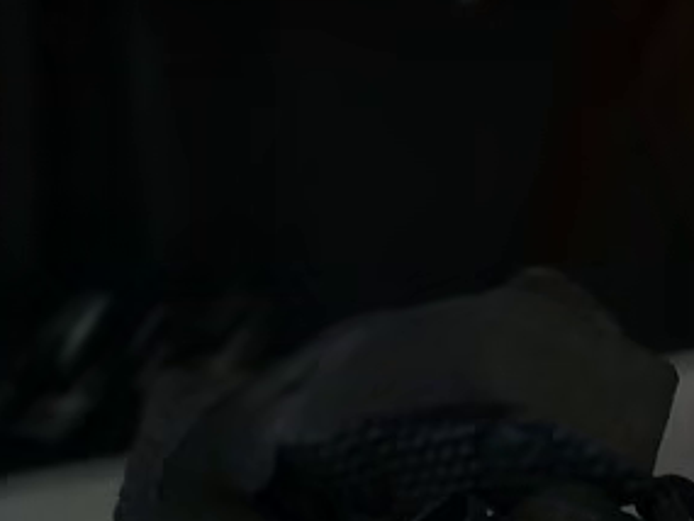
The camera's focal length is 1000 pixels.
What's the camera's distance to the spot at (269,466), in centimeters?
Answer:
11.4
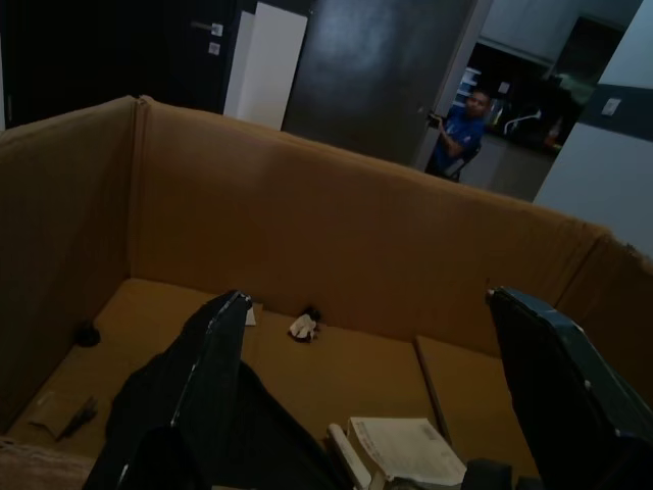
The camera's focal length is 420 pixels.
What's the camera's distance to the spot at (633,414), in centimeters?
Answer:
6.5
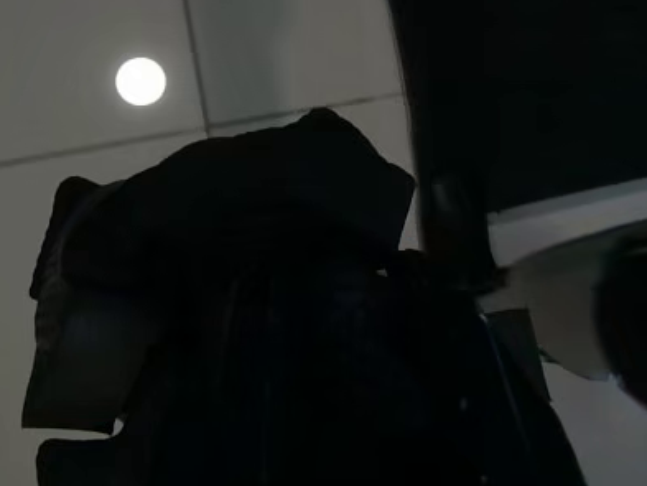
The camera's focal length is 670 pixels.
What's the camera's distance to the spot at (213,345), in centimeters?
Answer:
8.8
